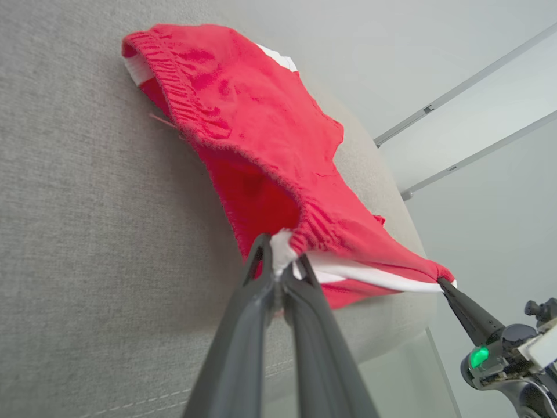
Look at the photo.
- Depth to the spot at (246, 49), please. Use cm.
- 23.7 centimetres.
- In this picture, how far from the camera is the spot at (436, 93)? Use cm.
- 113.5 centimetres.
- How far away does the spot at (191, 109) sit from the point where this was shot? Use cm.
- 16.7 centimetres.
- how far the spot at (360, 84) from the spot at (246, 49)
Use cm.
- 90.2 centimetres.
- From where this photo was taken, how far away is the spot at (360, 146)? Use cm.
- 54.7 centimetres.
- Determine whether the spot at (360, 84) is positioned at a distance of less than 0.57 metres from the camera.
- No.
